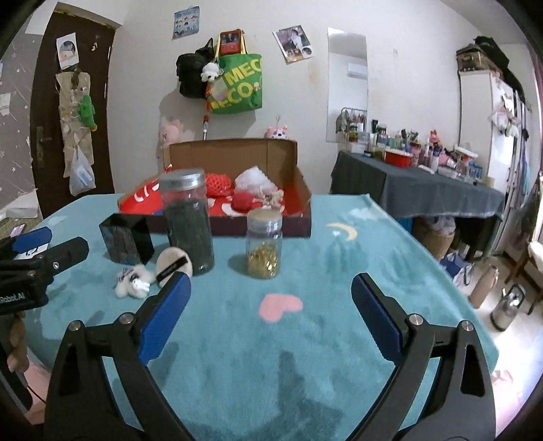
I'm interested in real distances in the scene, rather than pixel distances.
As the crow flies, pixel <161, 153> to pixel <269, 306> is 153.0 cm.
Along the camera's viewing axis, pixel <269, 306> is 20.9 cm out.
Ranking pixel <145, 149> and pixel <172, 69> by depth, the farther comes out as pixel <145, 149>.
